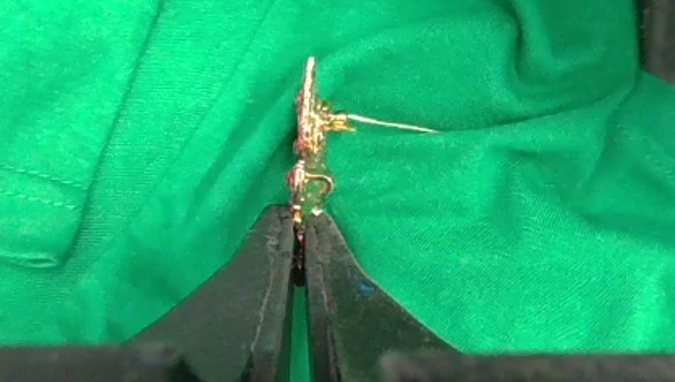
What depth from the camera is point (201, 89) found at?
0.162m

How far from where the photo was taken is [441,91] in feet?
0.537

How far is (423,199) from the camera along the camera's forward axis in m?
0.166

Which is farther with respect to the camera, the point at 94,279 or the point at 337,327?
the point at 94,279

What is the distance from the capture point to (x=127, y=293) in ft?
0.512

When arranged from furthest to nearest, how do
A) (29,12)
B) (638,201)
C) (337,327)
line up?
(638,201)
(29,12)
(337,327)

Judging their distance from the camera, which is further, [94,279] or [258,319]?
[94,279]

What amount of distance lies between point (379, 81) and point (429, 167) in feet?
0.076

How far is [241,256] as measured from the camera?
11.3cm

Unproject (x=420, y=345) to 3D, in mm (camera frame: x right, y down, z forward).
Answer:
(9, 17, 80)

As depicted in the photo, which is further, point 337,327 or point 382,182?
point 382,182

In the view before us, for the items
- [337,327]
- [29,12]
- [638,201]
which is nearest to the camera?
[337,327]

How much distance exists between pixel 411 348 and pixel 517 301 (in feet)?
0.310

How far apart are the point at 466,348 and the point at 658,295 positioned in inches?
1.90

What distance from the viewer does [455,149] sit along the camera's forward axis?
6.47 inches

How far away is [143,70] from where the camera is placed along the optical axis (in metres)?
0.160

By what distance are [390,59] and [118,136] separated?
0.214ft

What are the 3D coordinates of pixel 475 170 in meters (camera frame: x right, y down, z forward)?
(0.032, -0.005, 0.165)

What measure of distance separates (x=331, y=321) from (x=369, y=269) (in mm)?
76

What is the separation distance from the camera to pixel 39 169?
0.505ft

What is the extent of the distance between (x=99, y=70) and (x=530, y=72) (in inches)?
3.92

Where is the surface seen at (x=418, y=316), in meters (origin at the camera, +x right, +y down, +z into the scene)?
(0.019, 0.029, 0.166)

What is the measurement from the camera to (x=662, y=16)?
156 mm
